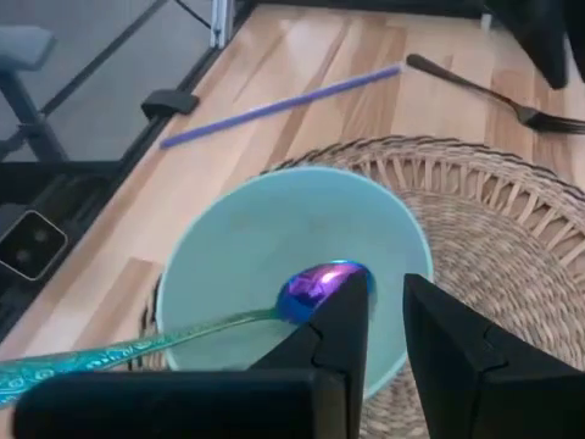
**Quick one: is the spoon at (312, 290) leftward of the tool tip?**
Yep

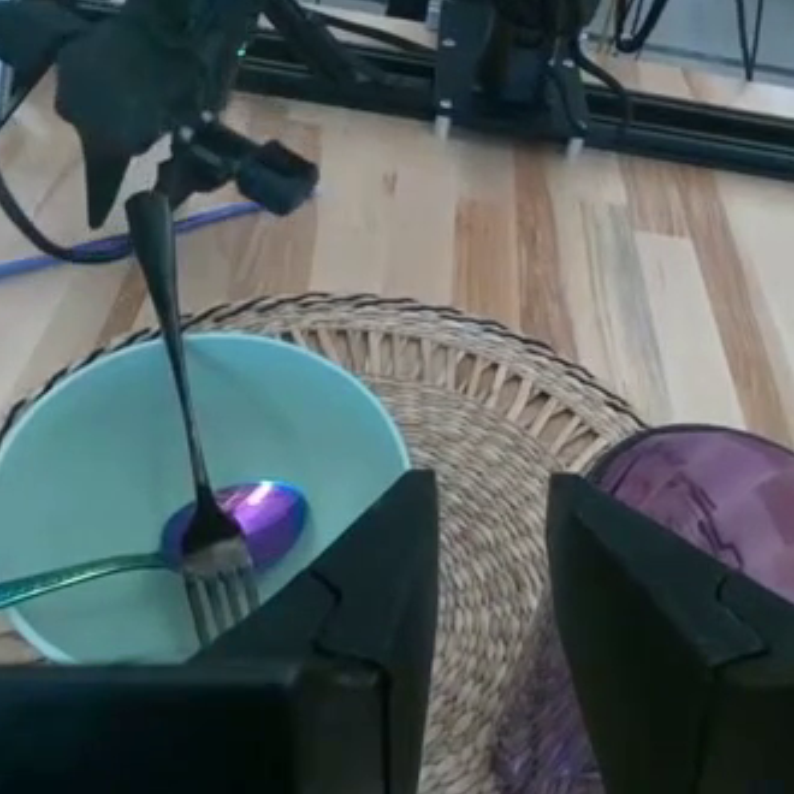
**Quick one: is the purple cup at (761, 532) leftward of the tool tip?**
Nope

